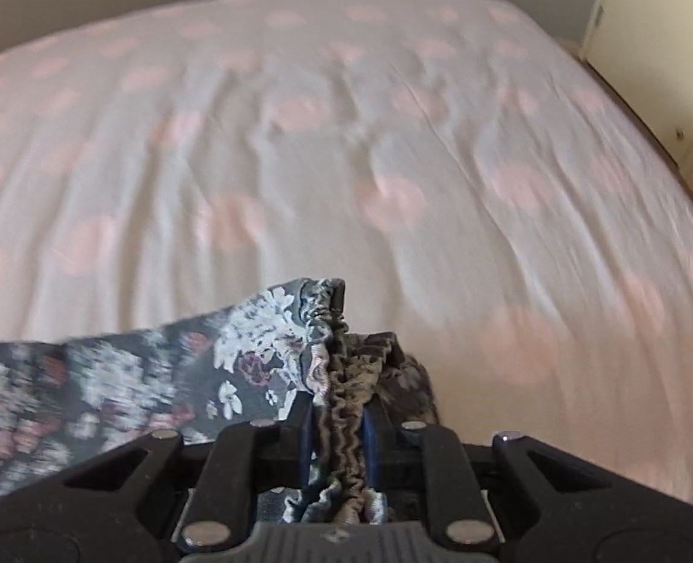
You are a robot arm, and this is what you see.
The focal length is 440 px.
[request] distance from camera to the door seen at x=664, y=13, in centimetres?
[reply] 105.2 centimetres
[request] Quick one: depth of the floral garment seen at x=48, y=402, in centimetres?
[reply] 28.2 centimetres
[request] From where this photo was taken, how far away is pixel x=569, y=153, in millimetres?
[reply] 482 millimetres
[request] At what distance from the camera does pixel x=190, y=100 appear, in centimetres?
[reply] 51.6 centimetres
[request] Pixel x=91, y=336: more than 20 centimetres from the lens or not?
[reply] yes
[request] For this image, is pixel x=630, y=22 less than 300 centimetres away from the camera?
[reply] yes
